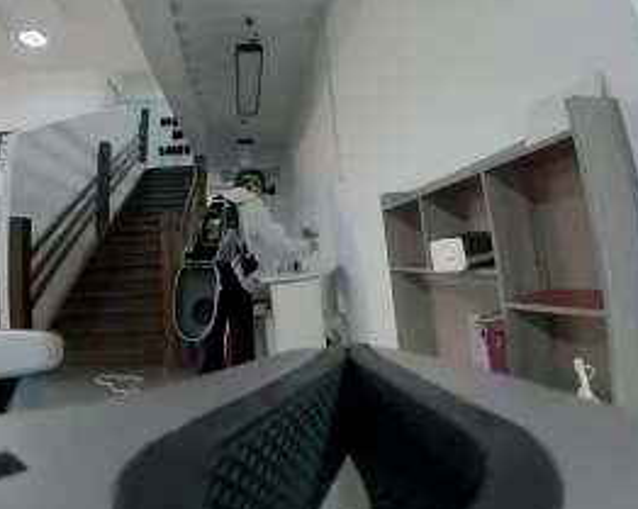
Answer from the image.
The range from the camera to the tissue pack at (451, 254) is 0.79 metres.
The camera is separated from the point at (629, 256) by 0.45 metres.
The camera is separated from the point at (178, 244) by 3.07 metres.
The point at (305, 276) appears at a camera distance of 2.19 metres.
Weighing the point at (278, 337) against the point at (66, 191) for camera distance, the nearer is the point at (278, 337).
